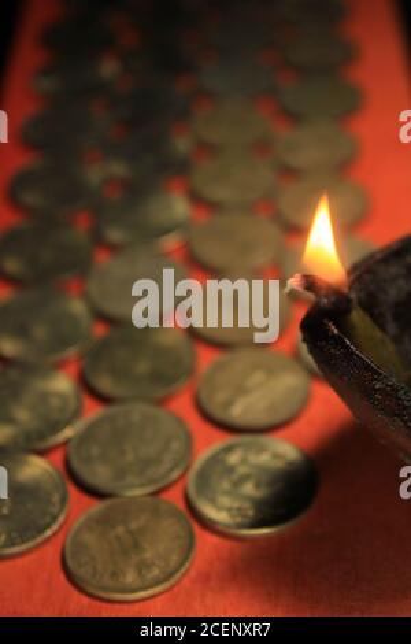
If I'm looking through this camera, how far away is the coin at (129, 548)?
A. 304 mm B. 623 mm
A
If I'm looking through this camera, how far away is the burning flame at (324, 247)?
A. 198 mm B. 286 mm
B
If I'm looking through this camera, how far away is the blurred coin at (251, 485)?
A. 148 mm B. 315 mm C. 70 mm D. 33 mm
B
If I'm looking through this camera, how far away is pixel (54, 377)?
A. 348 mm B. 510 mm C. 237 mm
A
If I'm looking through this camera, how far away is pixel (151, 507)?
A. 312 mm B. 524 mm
A
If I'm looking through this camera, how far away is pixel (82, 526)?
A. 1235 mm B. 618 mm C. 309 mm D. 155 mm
C
